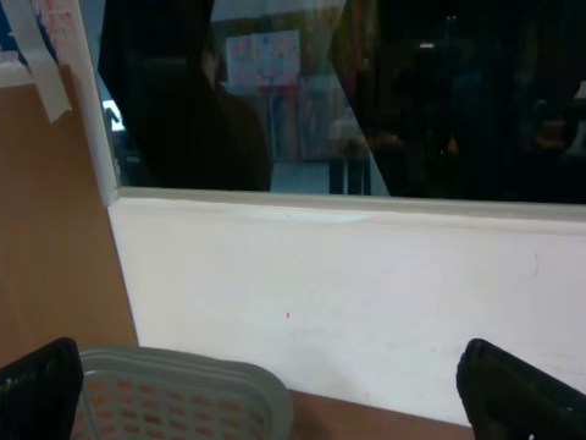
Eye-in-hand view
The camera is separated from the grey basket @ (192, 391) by 43.5 cm.
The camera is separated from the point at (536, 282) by 56.2 cm.
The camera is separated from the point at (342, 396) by 73.4 cm.
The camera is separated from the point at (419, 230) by 58.5 cm.
